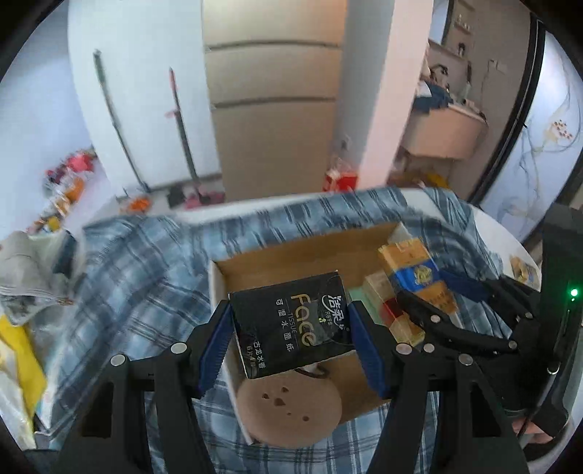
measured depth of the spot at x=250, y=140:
86.4 centimetres
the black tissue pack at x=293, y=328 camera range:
10.9 centimetres
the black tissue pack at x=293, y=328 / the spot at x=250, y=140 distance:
91.6 centimetres
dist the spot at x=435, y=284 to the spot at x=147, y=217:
36.6 centimetres
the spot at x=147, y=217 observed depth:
27.7 centimetres
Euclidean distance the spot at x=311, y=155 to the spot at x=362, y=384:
98.7 centimetres
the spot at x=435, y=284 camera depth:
17.3 centimetres
